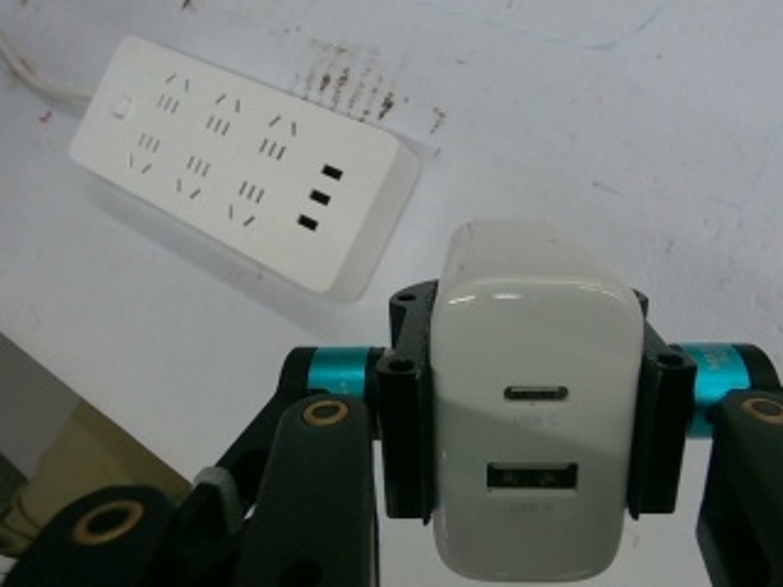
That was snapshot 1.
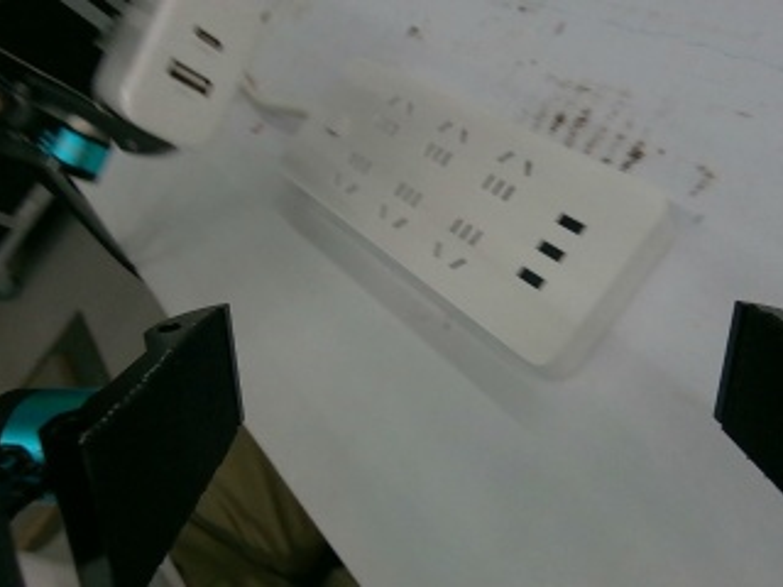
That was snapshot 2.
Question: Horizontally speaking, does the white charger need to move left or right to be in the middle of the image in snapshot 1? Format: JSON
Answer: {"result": "left"}

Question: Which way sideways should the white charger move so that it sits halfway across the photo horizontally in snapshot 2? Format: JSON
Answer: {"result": "right"}

